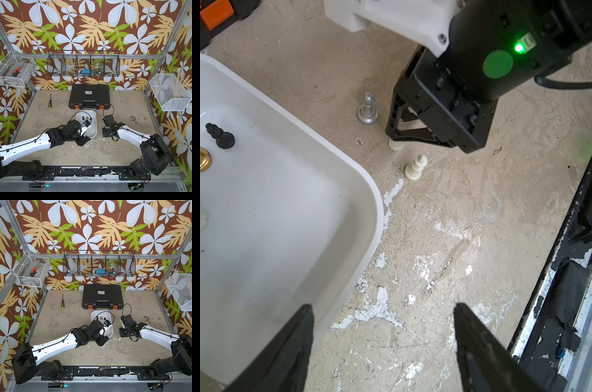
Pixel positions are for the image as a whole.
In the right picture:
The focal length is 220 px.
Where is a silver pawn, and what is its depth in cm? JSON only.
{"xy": [367, 109], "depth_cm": 25.4}
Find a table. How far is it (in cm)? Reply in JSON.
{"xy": [449, 220], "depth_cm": 25.1}
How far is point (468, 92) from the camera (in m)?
0.145
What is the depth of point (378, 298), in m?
0.221
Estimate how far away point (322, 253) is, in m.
0.222
